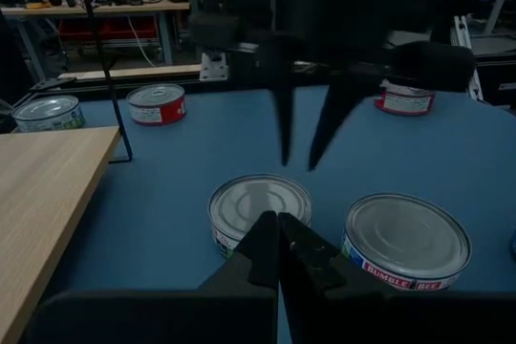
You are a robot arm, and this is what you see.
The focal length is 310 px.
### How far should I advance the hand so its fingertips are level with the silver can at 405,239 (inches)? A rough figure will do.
4 inches

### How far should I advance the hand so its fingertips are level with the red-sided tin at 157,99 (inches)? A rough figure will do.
14 inches

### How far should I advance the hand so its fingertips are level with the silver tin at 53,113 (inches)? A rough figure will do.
13 inches

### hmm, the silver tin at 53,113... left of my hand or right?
left

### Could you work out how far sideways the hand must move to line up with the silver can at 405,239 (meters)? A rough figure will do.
right 0.10 meters

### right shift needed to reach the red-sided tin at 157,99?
no

